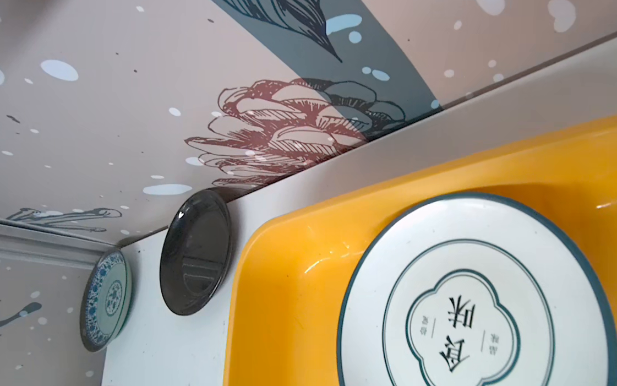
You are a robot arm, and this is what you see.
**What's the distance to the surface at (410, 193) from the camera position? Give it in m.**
approximately 0.254 meters

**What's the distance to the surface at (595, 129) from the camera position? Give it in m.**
approximately 0.168 meters

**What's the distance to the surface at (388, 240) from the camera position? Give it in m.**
approximately 0.272 meters

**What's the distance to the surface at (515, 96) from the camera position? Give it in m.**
approximately 0.279 meters

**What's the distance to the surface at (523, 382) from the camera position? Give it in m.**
approximately 0.185 meters

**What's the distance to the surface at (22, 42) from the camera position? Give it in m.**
approximately 0.342 meters

